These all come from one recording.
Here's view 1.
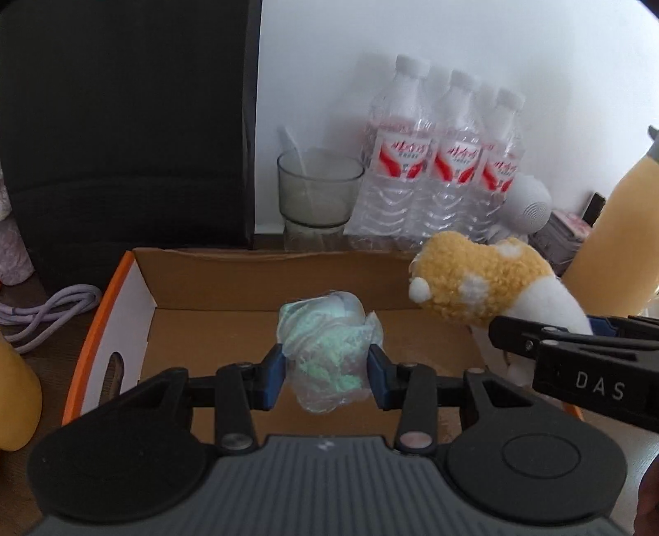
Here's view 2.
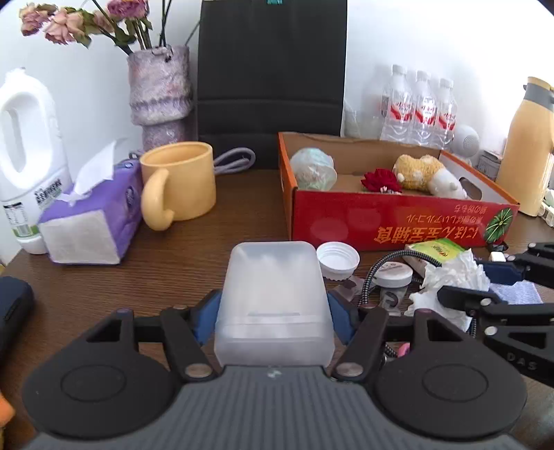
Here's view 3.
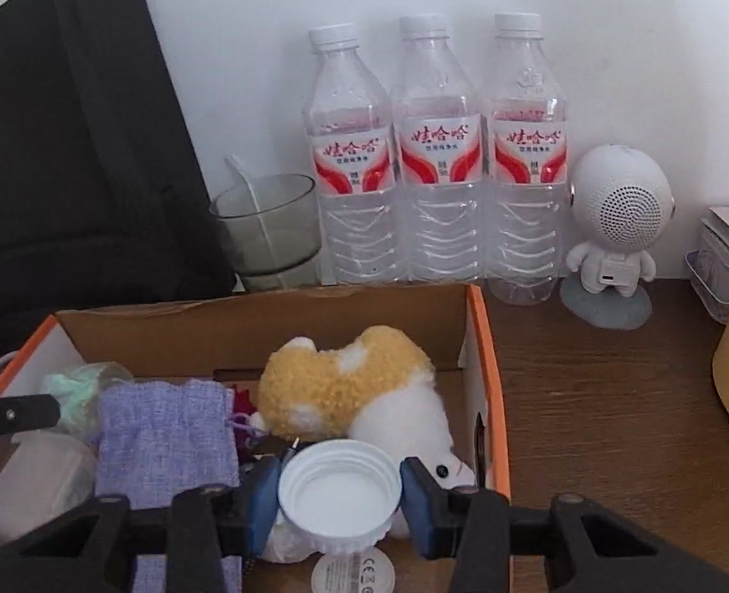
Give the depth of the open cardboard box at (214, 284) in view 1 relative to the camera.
Its depth is about 24.9 cm.
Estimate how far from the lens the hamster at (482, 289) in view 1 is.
Somewhere near 16.5 cm.
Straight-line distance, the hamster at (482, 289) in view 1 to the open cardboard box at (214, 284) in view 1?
It comes to 20.4 cm.
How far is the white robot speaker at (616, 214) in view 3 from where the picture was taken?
I'd say 30.3 cm.
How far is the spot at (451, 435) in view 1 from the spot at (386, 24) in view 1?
About 37.7 cm apart.
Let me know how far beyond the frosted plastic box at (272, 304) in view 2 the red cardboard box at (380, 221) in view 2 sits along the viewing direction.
I'd say 11.8 cm.
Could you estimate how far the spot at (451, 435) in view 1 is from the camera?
About 20.9 cm from the camera.
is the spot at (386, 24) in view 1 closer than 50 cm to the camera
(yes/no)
yes
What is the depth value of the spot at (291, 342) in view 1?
That's 13.9 cm.
